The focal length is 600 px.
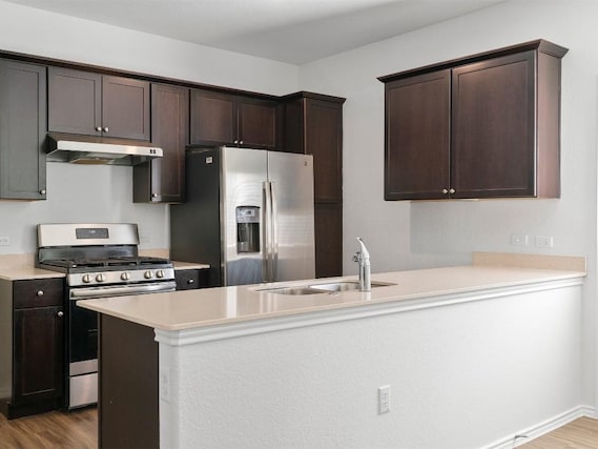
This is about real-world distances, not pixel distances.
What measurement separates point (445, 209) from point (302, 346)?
2.57 meters

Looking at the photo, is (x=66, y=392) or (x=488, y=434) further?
(x=66, y=392)

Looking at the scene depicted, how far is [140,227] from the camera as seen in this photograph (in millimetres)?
4792

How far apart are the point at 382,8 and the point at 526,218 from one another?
71.1 inches

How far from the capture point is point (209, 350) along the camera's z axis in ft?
6.79

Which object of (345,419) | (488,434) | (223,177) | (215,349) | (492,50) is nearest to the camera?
(215,349)

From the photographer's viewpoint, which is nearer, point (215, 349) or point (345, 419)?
point (215, 349)

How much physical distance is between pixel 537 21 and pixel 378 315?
257 centimetres

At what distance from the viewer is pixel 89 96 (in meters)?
4.23

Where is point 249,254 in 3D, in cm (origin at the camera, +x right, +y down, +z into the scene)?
(-38, 23, 460)

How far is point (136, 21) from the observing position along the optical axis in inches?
180

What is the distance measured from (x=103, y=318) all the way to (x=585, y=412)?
3025 millimetres

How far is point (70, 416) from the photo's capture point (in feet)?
12.2

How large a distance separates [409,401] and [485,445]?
661 millimetres

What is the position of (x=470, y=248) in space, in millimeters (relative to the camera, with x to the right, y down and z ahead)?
(1255, 177, 4413)

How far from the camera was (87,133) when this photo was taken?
13.8 feet

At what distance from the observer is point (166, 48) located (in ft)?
16.4

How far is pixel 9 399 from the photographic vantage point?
3646mm

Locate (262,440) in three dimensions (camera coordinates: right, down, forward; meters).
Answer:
(-0.14, 0.80, 2.21)

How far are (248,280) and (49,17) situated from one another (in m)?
2.42

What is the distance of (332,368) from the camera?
2460 mm

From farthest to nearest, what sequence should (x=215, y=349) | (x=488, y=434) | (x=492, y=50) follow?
(x=492, y=50), (x=488, y=434), (x=215, y=349)
